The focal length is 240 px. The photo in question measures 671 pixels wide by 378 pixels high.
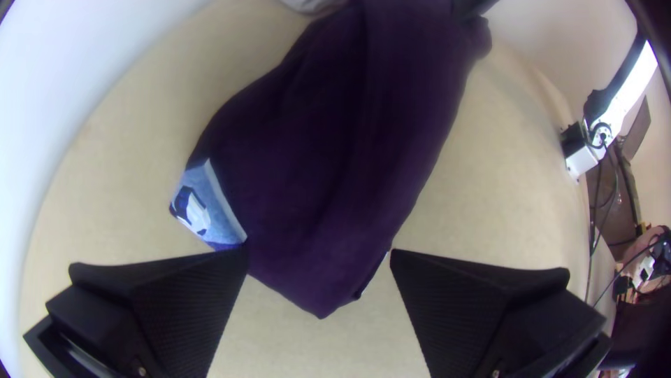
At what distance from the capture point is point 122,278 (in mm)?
43

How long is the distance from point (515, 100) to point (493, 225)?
238 millimetres

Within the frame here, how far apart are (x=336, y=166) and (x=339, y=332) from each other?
121 mm

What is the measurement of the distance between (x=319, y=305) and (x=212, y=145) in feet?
0.48

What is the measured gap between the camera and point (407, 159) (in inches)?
6.93

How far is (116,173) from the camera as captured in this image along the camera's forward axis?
0.18 metres

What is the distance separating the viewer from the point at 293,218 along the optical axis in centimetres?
16.1

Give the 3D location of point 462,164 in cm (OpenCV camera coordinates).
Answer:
(14.4, -3.0, 21.0)

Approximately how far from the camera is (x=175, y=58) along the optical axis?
0.23m

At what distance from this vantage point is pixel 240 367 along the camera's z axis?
0.14 metres

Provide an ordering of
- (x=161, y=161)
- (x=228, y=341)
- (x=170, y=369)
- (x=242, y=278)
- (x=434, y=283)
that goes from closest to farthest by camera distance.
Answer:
(x=170, y=369)
(x=434, y=283)
(x=242, y=278)
(x=228, y=341)
(x=161, y=161)

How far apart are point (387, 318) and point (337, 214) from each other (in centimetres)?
8.9

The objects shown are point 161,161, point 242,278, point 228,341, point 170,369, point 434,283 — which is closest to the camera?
point 170,369

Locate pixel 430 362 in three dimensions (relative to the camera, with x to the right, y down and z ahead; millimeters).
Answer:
(43, 64, 68)

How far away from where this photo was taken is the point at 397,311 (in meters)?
0.16

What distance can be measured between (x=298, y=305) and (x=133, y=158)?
0.662ft

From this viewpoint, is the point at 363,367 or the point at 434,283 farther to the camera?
the point at 363,367

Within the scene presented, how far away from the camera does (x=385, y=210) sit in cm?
16.4

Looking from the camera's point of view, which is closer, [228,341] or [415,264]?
[415,264]

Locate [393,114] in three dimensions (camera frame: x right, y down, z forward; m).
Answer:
(0.061, -0.065, 0.183)

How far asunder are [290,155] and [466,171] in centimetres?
17.1

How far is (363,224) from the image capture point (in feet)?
0.52
